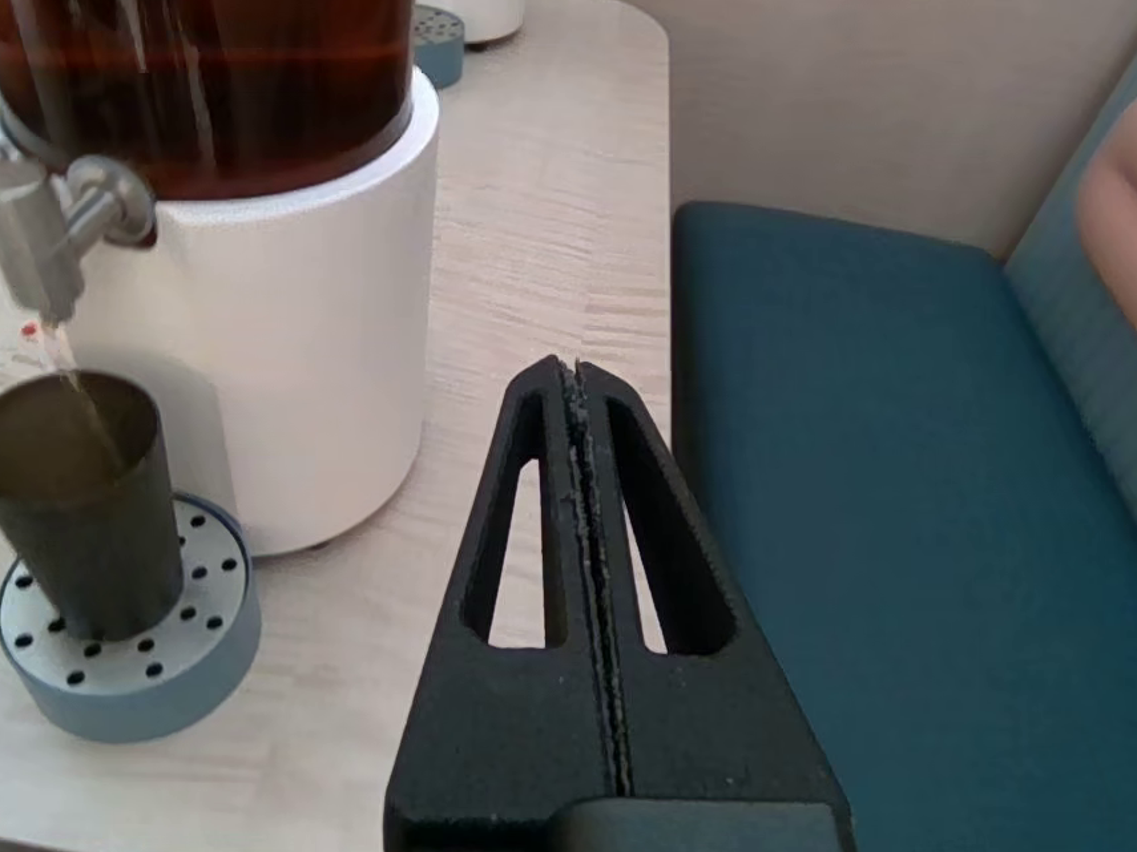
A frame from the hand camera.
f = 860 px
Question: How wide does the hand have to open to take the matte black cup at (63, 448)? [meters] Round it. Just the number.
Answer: 0.07

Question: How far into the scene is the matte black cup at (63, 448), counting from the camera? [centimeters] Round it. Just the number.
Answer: 37

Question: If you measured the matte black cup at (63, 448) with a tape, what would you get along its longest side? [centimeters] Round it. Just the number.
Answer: 13

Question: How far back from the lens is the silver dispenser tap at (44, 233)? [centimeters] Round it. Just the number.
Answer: 29

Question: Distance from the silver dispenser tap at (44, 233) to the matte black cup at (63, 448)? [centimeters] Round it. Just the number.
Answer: 11

